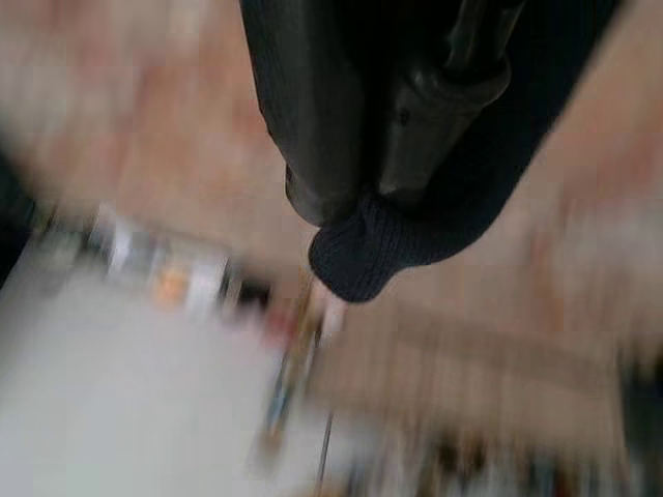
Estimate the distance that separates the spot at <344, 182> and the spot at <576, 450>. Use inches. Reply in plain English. My estimate is 39.3 inches.
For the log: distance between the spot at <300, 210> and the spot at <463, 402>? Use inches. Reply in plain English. Approximately 32.7 inches.
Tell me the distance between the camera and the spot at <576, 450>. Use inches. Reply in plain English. Close to 32.9 inches.
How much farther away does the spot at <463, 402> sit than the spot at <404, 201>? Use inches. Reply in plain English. My estimate is 29.1 inches.
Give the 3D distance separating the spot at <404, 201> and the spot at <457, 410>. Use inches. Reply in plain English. Looks like 32.6 inches.
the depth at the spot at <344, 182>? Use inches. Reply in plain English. The camera is 2.8 inches from the spot at <344, 182>.
